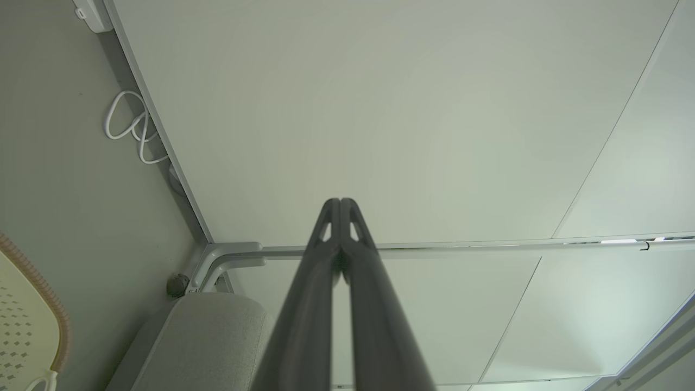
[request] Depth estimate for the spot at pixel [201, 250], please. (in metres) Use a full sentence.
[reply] In camera coordinates, the spot at pixel [201, 250] has a depth of 0.925 m.
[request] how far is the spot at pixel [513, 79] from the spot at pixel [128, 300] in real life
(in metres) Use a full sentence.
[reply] The straight-line distance between the spot at pixel [128, 300] and the spot at pixel [513, 79] is 1.057 m.
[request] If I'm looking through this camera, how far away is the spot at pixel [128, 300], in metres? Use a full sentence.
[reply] The depth of the spot at pixel [128, 300] is 0.604 m.
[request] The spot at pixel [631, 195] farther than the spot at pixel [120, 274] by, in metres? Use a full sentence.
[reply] Taking the spot at pixel [120, 274] as the reference, the spot at pixel [631, 195] is farther away by 0.221 m.
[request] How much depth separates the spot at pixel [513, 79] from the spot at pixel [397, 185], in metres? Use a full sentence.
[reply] The depth of the spot at pixel [397, 185] exceeds that of the spot at pixel [513, 79] by 0.156 m.
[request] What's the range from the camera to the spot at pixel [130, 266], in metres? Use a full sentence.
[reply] The depth of the spot at pixel [130, 266] is 0.620 m.
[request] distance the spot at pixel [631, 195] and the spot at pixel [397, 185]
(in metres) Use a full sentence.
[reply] In the real scene, the spot at pixel [631, 195] and the spot at pixel [397, 185] are separated by 0.771 m, point to point.
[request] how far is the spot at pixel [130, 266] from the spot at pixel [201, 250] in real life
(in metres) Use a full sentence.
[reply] The direct distance between the spot at pixel [201, 250] and the spot at pixel [130, 266] works out to 0.307 m.
